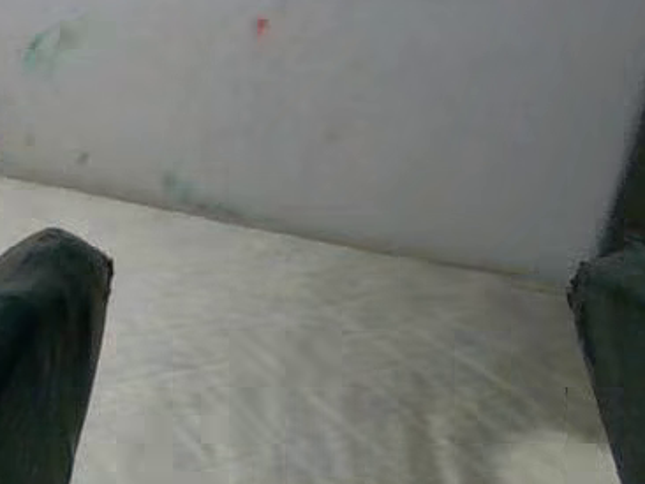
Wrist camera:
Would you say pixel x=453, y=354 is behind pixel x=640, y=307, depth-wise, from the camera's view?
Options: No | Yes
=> Yes
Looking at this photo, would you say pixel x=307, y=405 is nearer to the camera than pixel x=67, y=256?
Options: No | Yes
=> No
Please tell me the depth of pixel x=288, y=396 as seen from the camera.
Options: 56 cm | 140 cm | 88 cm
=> 88 cm
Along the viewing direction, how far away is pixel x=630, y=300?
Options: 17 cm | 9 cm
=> 9 cm
